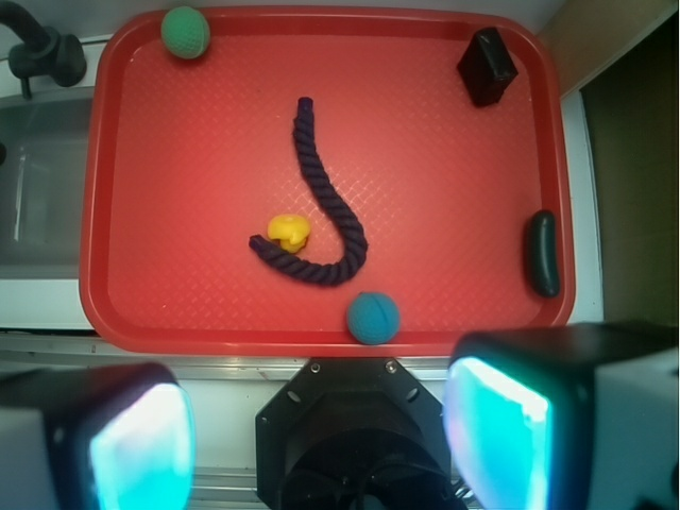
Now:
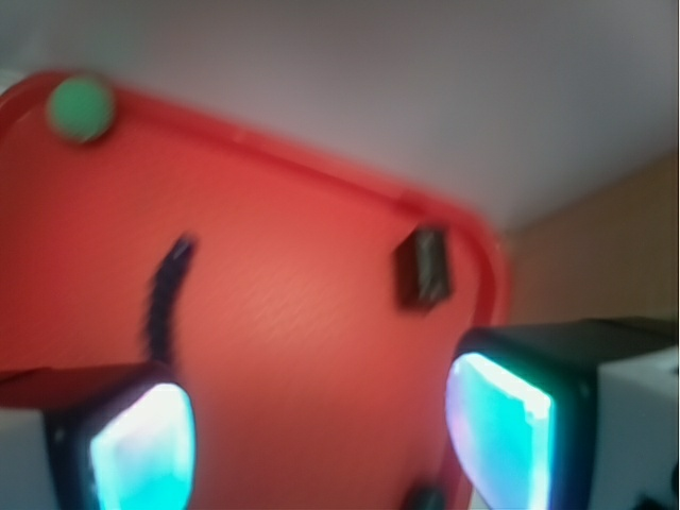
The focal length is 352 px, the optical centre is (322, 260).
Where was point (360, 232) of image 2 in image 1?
[428, 56]
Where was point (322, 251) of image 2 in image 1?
[405, 78]
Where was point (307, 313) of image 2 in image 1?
[411, 126]
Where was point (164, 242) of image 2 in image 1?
[289, 109]
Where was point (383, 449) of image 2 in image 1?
[497, 204]
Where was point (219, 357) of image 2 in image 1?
[360, 175]
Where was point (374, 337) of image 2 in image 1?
[465, 129]
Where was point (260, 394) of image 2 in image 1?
[399, 191]
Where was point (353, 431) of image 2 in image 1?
[472, 198]
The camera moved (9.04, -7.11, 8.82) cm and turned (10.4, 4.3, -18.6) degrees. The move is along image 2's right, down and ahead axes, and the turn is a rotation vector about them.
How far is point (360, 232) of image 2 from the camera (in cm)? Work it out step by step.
Match in image 1: (428, 56)
Lens distortion: too large to triangulate
Estimated depth ≈ 26.1 cm
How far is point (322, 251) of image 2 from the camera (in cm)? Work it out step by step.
Match in image 1: (405, 78)
Lens distortion: small
With the camera's turn undone = (405, 78) rotated by (-10.4, -4.3, 18.6) degrees = (413, 182)
Disparity in x = 413 - 322 = 91 px
Pixels from centre = 413 - 322 = 91 px
Depth = (focal length · move right - pixels from centre · move ahead) / disparity = (352 · 9.04 - 91 · 8.82) / 91 = (3182.08 - 802.62) / 91 = 2379.46 / 91 = 26.1 cm
